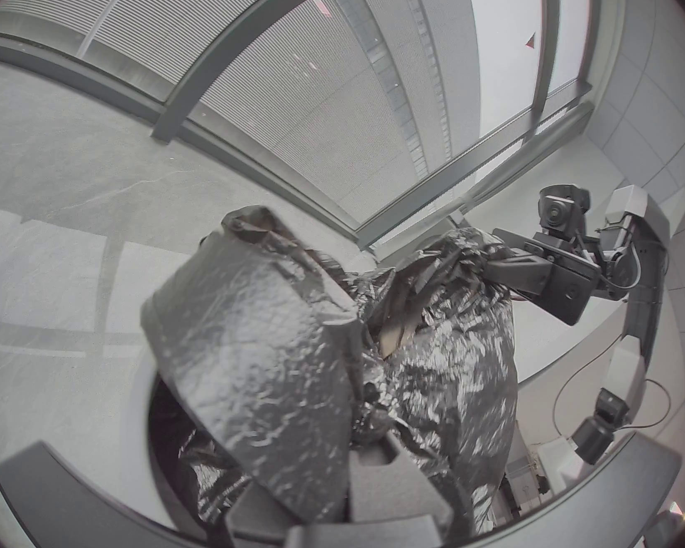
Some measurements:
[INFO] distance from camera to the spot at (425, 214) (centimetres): 165
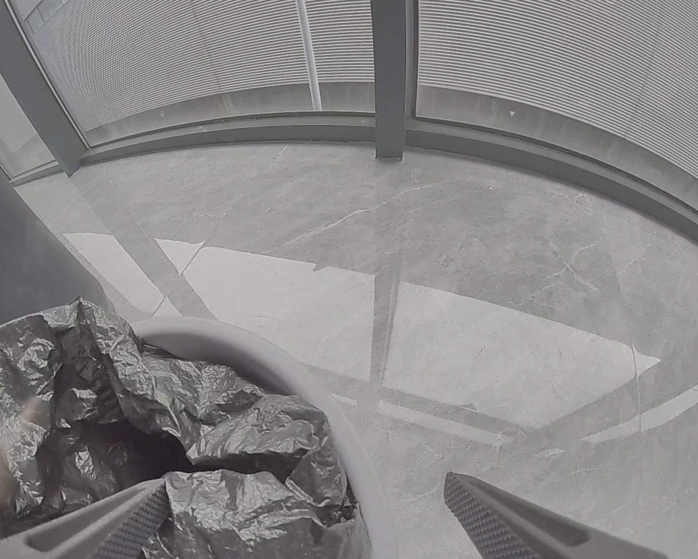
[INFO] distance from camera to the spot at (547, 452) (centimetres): 28
